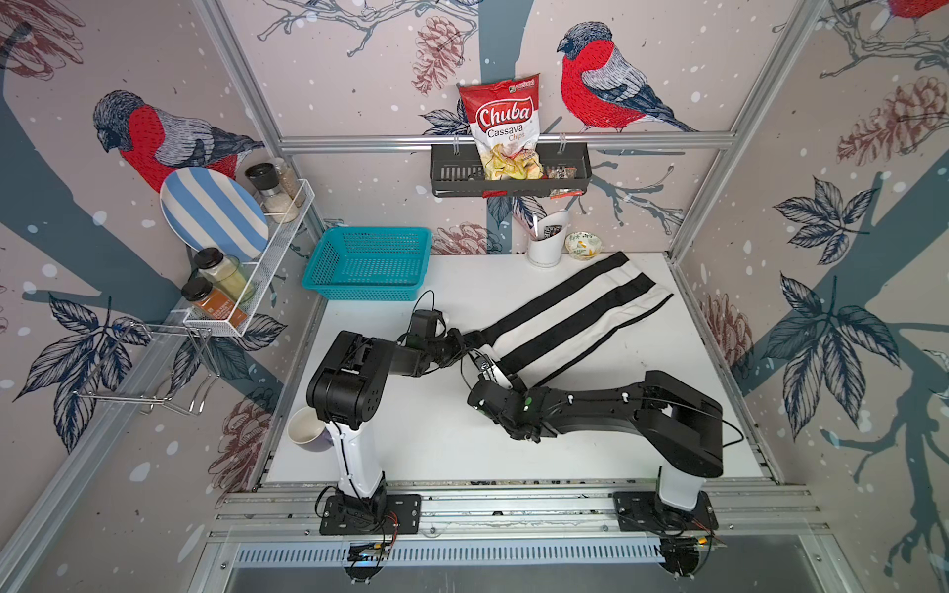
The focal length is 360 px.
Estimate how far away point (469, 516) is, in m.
0.757
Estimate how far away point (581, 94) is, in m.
0.898
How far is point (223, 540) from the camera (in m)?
0.729
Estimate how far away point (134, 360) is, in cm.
58.9
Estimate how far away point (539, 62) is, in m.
0.843
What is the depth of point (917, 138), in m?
0.564
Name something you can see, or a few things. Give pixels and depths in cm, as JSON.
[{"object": "black lid salt shaker", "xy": [264, 177], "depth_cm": 79.4}, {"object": "clear glass spice shaker", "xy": [287, 179], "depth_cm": 86.5}, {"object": "small floral ceramic bowl", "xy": [580, 244], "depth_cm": 126.0}, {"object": "yellow spice jar", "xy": [225, 271], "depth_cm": 65.6}, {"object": "orange spice jar", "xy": [199, 291], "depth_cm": 59.9}, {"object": "blue white striped plate", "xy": [210, 209], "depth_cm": 72.7}]
